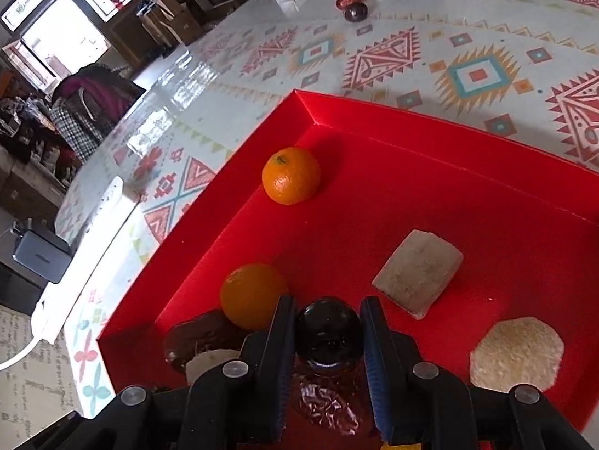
### Is the red tray located at <556, 241> sitting left or right of the orange located at <291, 174> in the photo?
Right.

### Moving the small dark round fruit located at <355, 13> toward the red tray located at <556, 241>: is that a move to the left or to the right in this view?
Right.

### Down or up: in the picture, where is the orange located at <291, 174> compared with the small dark round fruit located at <355, 13>?
Down.

### Tell me whether the red tray located at <556, 241> has to head closer to the camera or farther from the camera to reach the small dark round fruit located at <355, 13>.
Farther.

### Against the red tray located at <556, 241>, is the orange located at <291, 174> farther from or nearer to the camera? Reply farther or closer.
Farther.

### Determine whether the small dark round fruit located at <355, 13> is down or up from the red tray located at <556, 241> in the image.
Up.

